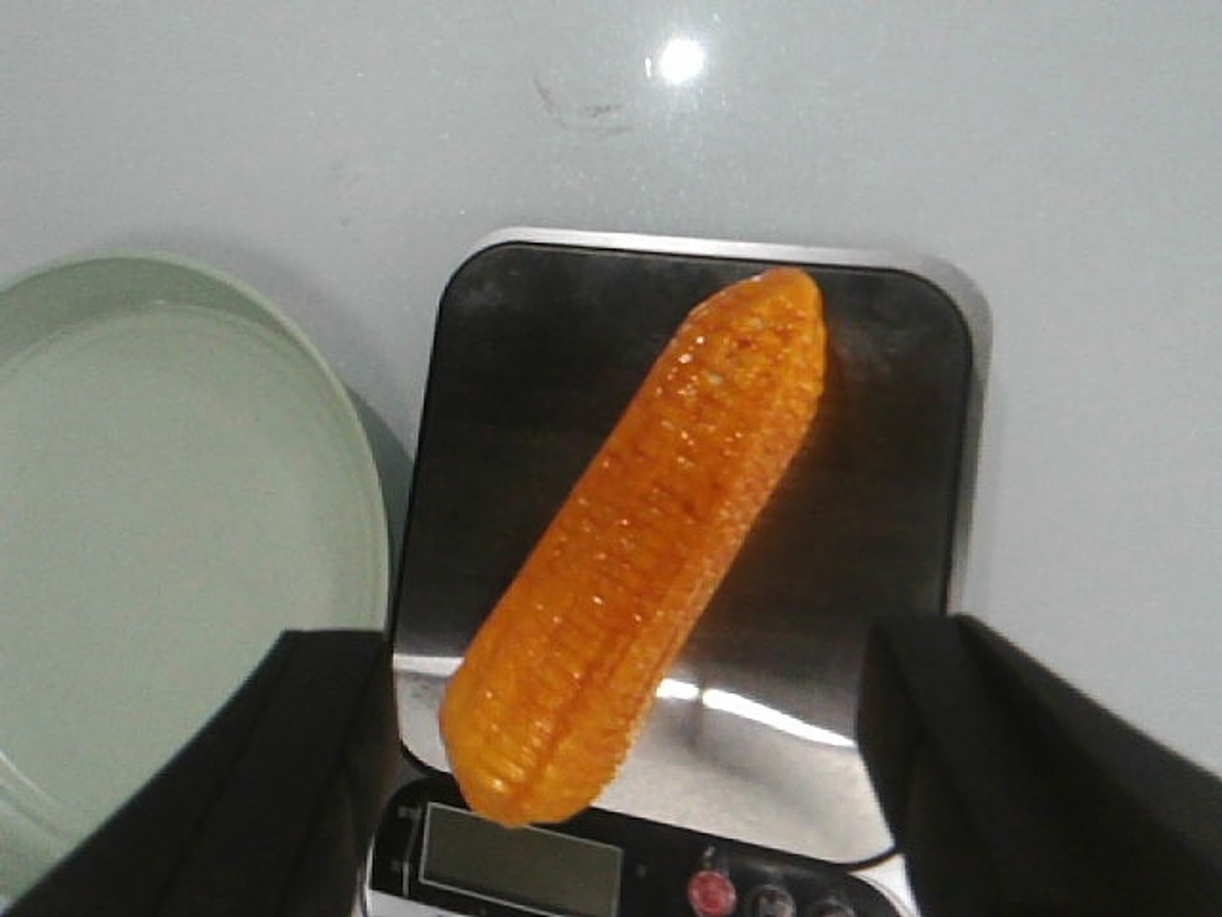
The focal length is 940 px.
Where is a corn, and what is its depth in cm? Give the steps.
Pixel: (548, 696)
Endpoints: (484, 815), (788, 269)
Apparent span = √((788 − 484)² + (815 − 269)²) = 625 px
Real span ≈ 13.2 cm
Depth = focal length × real span / apparent span = 940 × 13.2 / 625 = 19.9 cm
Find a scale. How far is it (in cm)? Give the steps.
Pixel: (739, 810)
Endpoints: (402, 561), (911, 615)
Apparent span = √((911 − 402)² + (615 − 561)²) = 512 px
Real span ≈ 12.7 cm
Depth = focal length × real span / apparent span = 940 × 12.7 / 512 = 23.3 cm
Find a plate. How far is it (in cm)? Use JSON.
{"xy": [193, 514], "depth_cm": 30.0}
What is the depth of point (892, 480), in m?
0.220
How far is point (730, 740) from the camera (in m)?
0.224
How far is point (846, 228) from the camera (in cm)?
26.5
